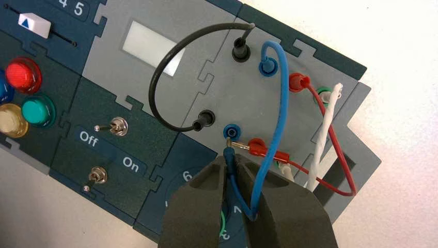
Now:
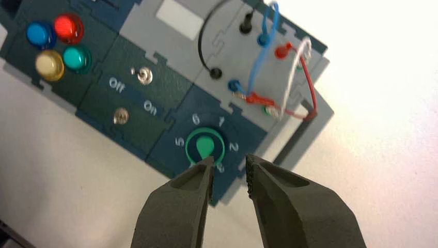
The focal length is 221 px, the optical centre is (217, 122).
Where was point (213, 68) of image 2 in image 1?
[202, 112]
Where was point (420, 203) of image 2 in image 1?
out of view
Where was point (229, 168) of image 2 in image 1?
[235, 235]
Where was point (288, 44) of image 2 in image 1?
[305, 77]
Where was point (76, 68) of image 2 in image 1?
[39, 123]
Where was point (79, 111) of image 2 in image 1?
[52, 170]
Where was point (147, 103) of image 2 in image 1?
[127, 158]
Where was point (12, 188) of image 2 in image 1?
[18, 233]
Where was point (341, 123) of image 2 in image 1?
[386, 152]
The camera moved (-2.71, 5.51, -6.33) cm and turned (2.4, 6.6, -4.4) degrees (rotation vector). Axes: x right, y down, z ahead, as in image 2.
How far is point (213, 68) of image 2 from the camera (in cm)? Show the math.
Same point in image 1: (202, 112)
Lens distortion: small
Without the rotation = (202, 112) rotated by (-2.4, -6.6, 4.4) degrees = (177, 119)
Disparity in y = 119 − 68 = 51 px
Pixels from centre = 119 − 122 = -3 px
Depth = (focal length × move down − pixels from centre × move ahead) / disparity = (221 × 5.51 − (-3) × (-6.33)) / 51 = (1217.71 − 18.99) / 51 = 1198.72 / 51 = 23.5 cm
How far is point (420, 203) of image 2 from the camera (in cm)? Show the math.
Same point in image 1: out of view, so can't triangulate
Depth ≈ 32.9 cm
